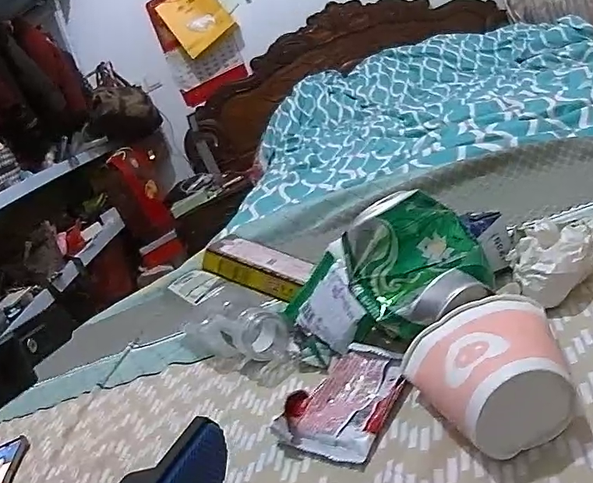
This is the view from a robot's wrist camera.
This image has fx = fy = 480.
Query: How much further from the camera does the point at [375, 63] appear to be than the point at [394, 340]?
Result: 1.85 m.
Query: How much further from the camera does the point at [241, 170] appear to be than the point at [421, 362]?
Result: 2.22 m.
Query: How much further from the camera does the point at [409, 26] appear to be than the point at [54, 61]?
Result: 0.41 m.
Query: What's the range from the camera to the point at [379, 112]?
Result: 1.84 m.
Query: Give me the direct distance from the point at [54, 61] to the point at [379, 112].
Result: 1.48 m.
